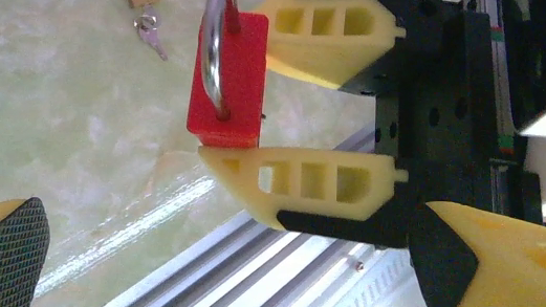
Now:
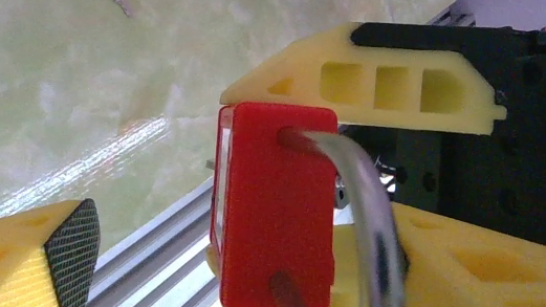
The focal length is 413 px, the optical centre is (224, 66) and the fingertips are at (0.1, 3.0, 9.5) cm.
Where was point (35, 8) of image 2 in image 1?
[86, 54]
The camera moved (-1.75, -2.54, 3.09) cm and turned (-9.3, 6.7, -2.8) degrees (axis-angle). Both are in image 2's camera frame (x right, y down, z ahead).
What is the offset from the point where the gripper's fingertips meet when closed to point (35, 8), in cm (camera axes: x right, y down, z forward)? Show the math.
Match in image 1: (86, 54)
Lens distortion: small
Corrected for the turn = (86, 54) rotated by (9.3, -6.7, 2.8) degrees = (29, -25)
Shift in y = -25 - 8 = -33 px
Pixels from centre = -25 - 66 = -91 px
Depth = (focal length · move down - pixels from centre · move ahead) / shift = (413 · (-2.54) - (-91) · 3.09) / (-33) = (-1049.02 - (-281.19)) / (-33) = -767.83 / (-33) = 23.3 cm
Right of the camera = (x - centre x) · depth / focal length = (35 - 224) · 23.3 / 413 = -10.7 cm
Down from the camera = (y - centre y) · depth / focal length = (8 - 66) · 23.3 / 413 = -3.3 cm
Offset = (right, down, depth) - fingertips = (-10.7, -3.3, 23.3) - (0.1, 3.0, 9.5) = (-10.8, -6.3, 13.8) cm
Between the fingers? no
